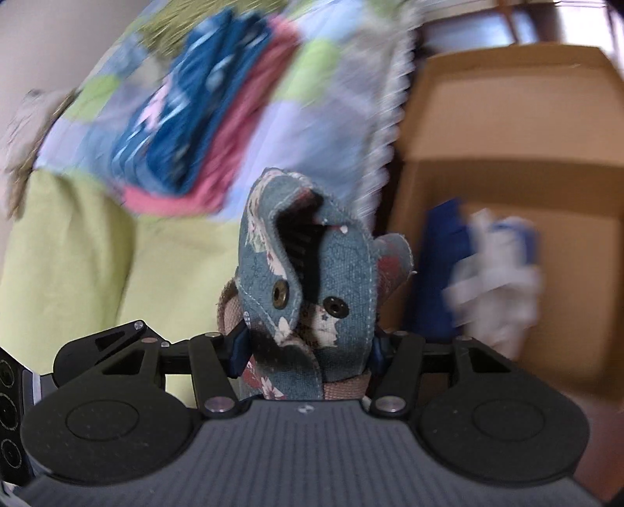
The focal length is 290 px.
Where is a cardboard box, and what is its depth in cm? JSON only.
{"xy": [518, 131], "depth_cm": 25.6}
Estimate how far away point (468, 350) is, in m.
0.08
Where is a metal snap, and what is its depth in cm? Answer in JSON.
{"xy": [280, 289], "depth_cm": 9.5}
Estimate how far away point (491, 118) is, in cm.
29.0
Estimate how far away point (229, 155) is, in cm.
41.4
